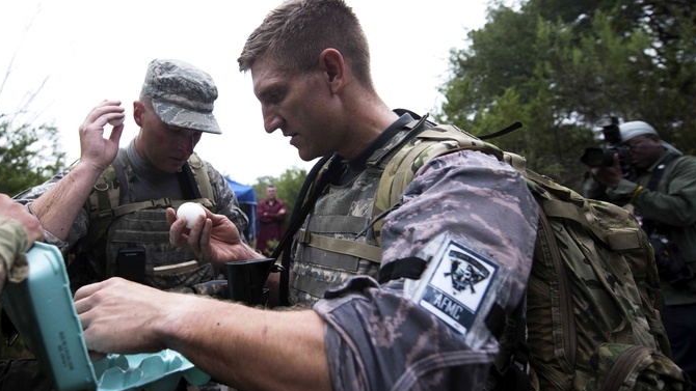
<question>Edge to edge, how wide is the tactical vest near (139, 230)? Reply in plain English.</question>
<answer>The real width of the tactical vest near (139, 230) is roughly 32.5cm.</answer>
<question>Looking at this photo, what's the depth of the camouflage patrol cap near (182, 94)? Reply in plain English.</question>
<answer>From where the picture was taken, the camouflage patrol cap near (182, 94) is about 144.4cm away.</answer>
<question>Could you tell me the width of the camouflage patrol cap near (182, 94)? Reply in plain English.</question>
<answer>The camouflage patrol cap near (182, 94) is roughly 15.4cm across.</answer>
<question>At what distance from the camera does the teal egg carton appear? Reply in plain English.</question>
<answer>The teal egg carton appears at a camera distance of 73.4cm.</answer>
